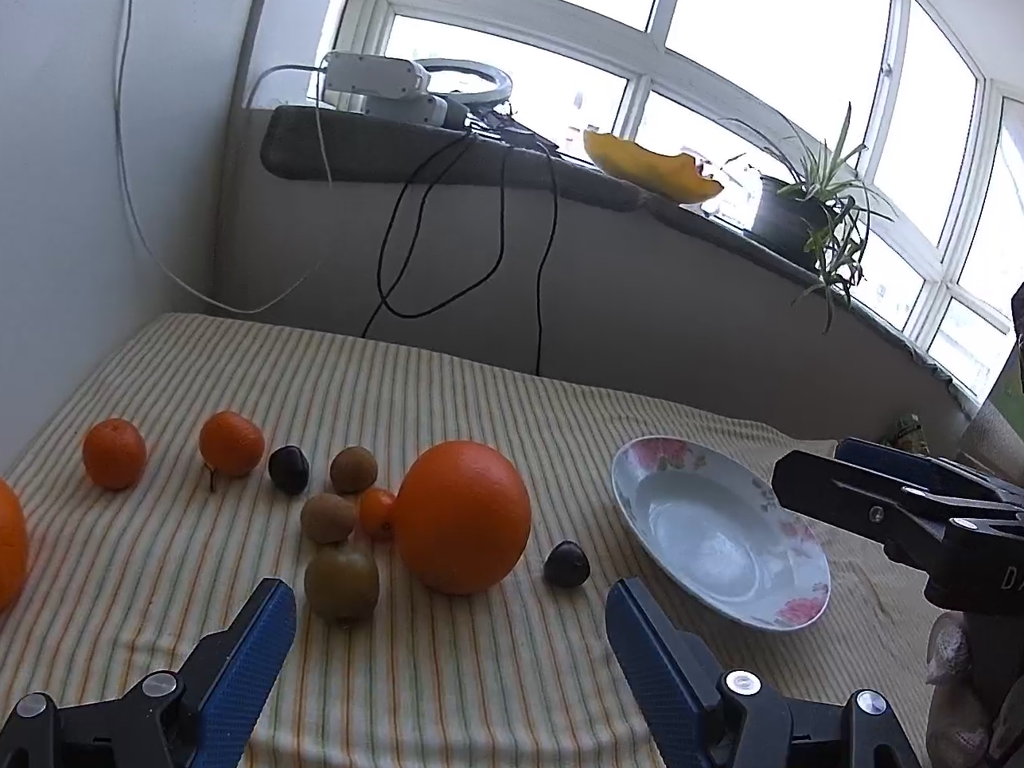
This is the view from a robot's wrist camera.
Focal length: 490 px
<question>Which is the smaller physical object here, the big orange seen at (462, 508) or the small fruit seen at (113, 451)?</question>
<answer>The small fruit.</answer>
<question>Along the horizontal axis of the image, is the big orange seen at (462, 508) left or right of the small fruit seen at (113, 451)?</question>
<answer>Right.</answer>
